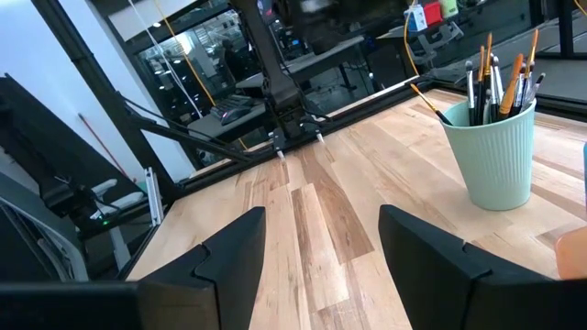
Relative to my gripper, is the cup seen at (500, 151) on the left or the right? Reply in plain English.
Relative to my fingers, the cup seen at (500, 151) is on my right.

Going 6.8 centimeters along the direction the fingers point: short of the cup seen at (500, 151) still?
Yes.

